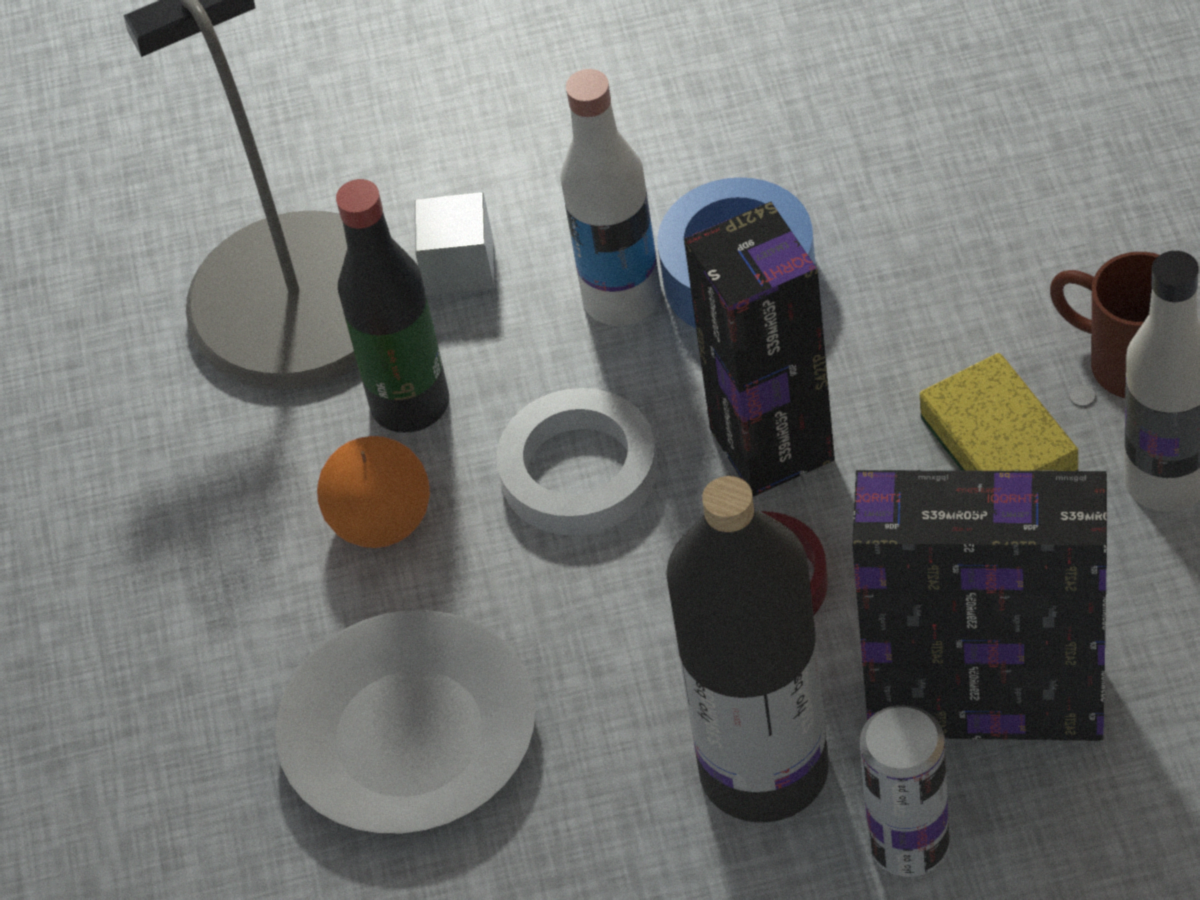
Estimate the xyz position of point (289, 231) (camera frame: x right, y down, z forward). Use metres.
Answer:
(-0.238, -0.167, 2.581)

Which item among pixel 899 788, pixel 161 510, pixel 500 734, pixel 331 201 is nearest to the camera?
pixel 899 788

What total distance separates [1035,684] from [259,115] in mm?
843

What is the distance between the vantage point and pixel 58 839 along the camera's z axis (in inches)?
90.49

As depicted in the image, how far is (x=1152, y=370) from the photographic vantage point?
224.6cm

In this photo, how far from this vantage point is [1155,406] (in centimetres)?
226.7

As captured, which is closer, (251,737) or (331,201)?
(251,737)

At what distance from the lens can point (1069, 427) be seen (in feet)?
7.914

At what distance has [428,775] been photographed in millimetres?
2292

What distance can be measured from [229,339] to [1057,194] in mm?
632

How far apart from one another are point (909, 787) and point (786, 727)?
0.308 feet

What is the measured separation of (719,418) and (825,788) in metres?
0.295

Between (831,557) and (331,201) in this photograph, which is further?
(331,201)

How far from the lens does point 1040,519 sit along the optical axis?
2090 mm

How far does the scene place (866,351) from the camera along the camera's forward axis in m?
2.473

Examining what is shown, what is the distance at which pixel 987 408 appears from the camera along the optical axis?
7.848 feet

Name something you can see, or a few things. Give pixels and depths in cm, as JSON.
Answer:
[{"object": "cube", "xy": [454, 244], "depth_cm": 250.9}, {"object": "box", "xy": [984, 599], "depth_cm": 213.1}]

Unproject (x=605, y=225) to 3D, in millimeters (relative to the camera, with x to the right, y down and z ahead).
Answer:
(4, -161, 2421)
